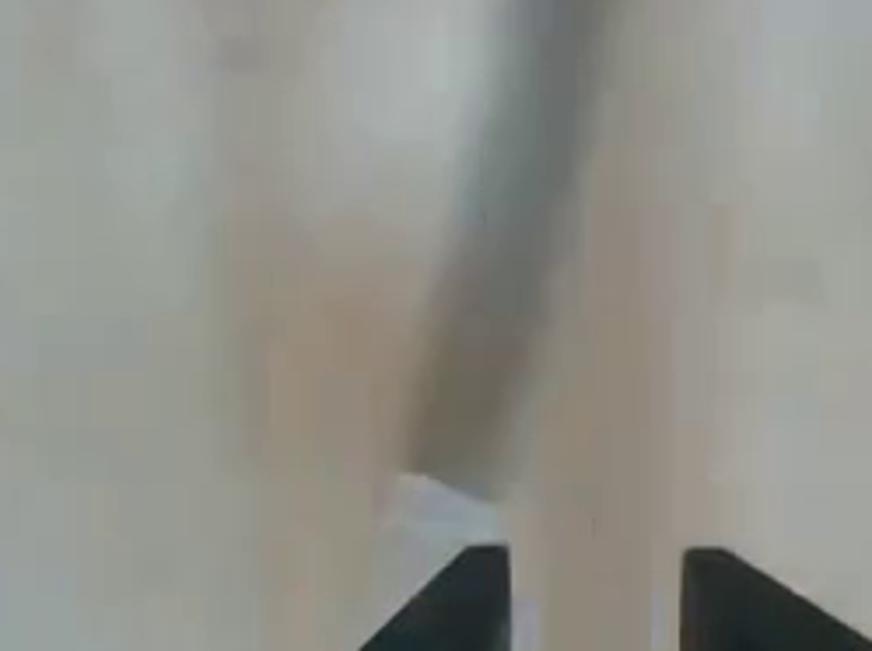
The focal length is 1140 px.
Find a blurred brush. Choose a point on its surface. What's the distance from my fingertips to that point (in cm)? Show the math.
Where the fingertips would meet: at (596, 583), depth ≈ 10.9 cm
Blurred brush: at (520, 215), depth ≈ 17.9 cm
Forward = object depth - fingertip depth = 17.9 - 10.9 = 7.0 cm
Right of the fingertips ≈ -0.5 cm
Down from the fingertips ≈ -4.6 cm
Straight-line distance = √(forward² + right² + down²) = √(7.0² + (-0.5)² + (-4.6)²) = 8.4 cm
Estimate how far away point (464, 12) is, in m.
0.171
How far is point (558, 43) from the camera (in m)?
0.177
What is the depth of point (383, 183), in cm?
17.1
